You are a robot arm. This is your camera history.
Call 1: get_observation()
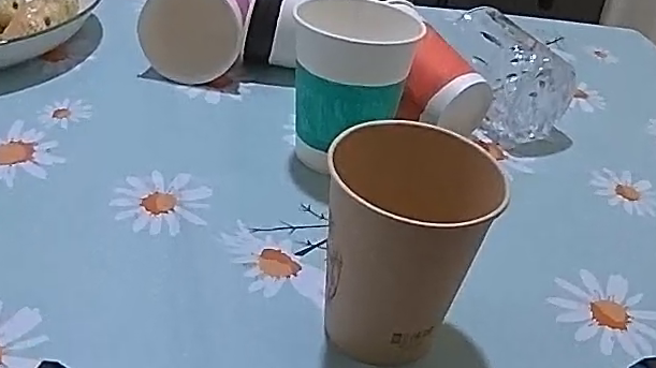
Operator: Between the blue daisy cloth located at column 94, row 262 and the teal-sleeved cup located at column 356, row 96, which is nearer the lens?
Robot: The blue daisy cloth, by the look of it.
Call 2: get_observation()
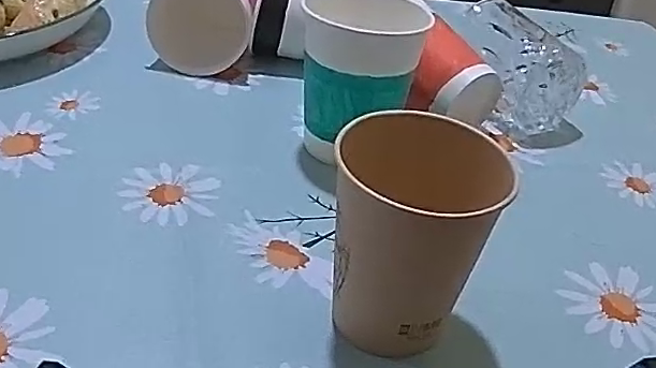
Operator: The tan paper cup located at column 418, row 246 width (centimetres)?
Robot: Maybe 6.1 cm.
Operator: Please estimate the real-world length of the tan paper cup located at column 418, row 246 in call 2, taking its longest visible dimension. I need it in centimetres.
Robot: Roughly 10.4 cm.
